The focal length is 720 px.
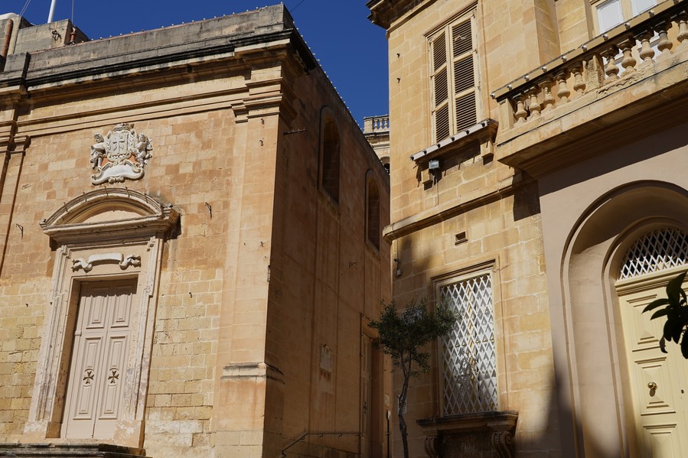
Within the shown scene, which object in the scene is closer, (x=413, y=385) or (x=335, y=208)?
(x=413, y=385)

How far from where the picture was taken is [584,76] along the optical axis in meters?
7.93

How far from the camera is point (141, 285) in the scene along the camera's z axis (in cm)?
1270

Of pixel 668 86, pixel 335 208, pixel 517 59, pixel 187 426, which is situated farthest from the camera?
pixel 335 208

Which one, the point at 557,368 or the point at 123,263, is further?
the point at 123,263

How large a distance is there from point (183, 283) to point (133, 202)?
1.92m

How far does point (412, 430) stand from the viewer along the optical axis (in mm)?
9365

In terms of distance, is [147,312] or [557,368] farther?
[147,312]

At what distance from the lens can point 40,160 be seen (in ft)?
47.8

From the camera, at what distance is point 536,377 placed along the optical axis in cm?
809

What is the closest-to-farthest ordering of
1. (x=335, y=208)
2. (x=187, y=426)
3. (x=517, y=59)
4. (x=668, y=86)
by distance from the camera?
(x=668, y=86) → (x=517, y=59) → (x=187, y=426) → (x=335, y=208)

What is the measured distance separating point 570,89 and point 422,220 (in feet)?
9.29

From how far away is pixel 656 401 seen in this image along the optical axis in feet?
24.1

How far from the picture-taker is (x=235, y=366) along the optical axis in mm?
11557

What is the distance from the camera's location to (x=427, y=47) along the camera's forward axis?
1109 cm

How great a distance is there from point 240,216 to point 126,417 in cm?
380

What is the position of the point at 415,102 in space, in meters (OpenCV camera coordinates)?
(1.10, -1.92, 10.99)

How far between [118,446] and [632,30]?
929 cm

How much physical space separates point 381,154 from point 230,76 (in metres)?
15.3

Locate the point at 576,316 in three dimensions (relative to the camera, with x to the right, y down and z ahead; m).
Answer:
(2.52, 0.94, 7.88)

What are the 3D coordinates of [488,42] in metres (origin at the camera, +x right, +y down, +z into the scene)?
(2.01, -2.60, 10.00)

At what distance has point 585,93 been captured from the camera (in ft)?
25.5

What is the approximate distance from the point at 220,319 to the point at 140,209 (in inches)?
107
